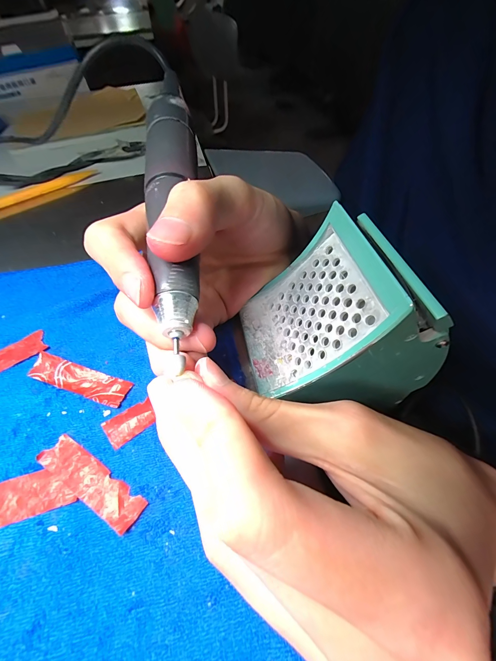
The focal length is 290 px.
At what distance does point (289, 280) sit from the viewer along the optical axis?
0.179m

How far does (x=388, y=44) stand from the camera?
0.663 ft

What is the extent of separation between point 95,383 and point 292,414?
121 mm

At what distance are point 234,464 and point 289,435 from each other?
0.040 m

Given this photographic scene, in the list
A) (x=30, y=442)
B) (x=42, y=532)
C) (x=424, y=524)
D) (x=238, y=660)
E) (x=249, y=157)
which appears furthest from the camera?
(x=249, y=157)

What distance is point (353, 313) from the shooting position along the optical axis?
0.455 feet

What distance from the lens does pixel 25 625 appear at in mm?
110

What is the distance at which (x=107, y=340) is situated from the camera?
187mm

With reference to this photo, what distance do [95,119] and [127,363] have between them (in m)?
0.447

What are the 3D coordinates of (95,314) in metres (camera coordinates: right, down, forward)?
(-0.105, -0.011, 0.198)

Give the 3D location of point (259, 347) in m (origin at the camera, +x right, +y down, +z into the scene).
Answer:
(0.007, 0.010, 0.174)

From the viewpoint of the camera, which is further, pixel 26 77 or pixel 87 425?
pixel 26 77

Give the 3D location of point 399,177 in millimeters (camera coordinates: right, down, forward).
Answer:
(122, -123, 231)

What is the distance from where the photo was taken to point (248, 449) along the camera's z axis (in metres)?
0.072

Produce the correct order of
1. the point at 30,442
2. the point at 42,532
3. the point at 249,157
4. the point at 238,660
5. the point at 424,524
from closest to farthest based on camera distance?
the point at 424,524, the point at 238,660, the point at 42,532, the point at 30,442, the point at 249,157

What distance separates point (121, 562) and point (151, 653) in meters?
0.032

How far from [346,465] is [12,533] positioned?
0.483 feet

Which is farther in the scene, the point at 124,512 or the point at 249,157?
the point at 249,157

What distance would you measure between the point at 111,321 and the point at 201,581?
0.153 meters

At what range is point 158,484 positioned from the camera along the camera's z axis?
13.8 centimetres

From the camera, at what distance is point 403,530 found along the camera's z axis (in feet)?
0.218

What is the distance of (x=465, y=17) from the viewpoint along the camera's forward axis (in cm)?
16.4
